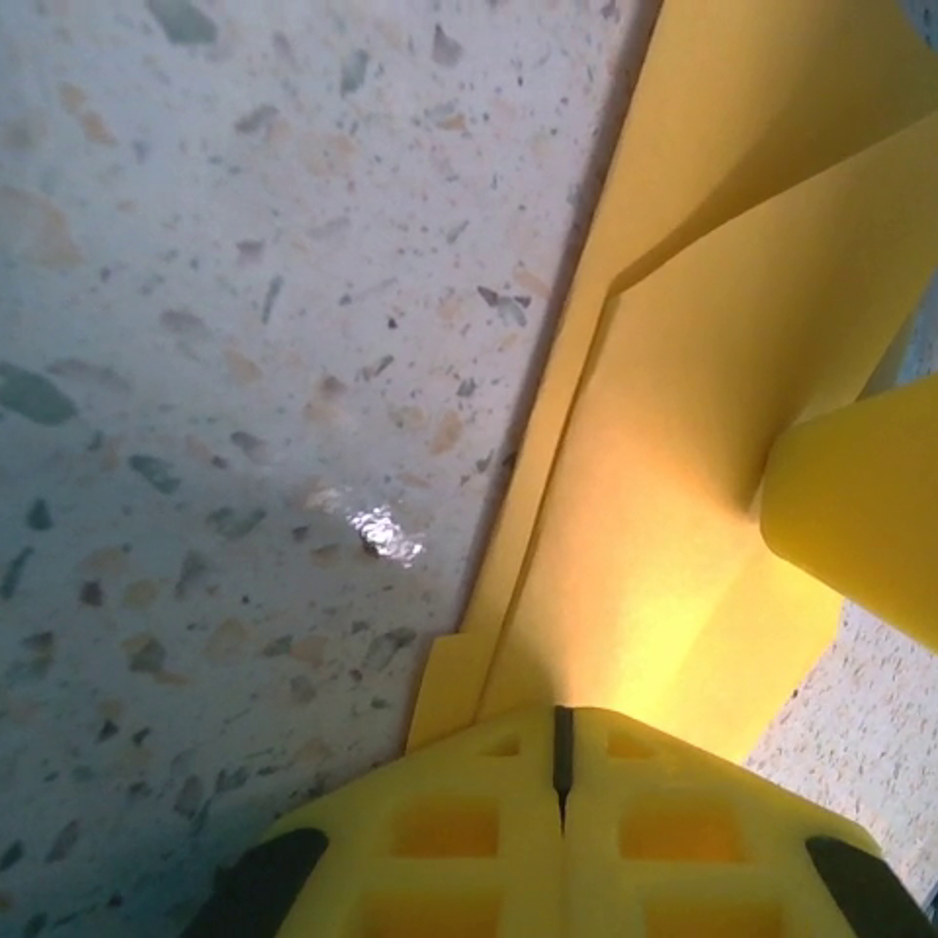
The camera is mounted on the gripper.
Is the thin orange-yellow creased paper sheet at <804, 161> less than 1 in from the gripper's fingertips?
no
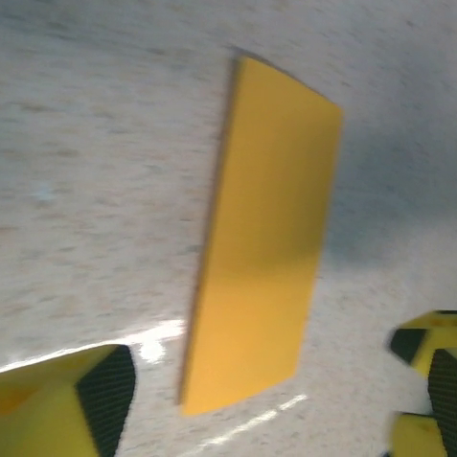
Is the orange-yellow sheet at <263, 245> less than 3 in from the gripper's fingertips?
no
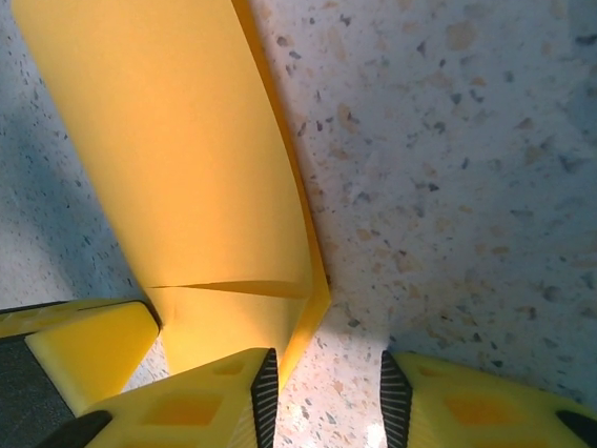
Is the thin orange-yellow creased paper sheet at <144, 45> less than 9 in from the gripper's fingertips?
yes
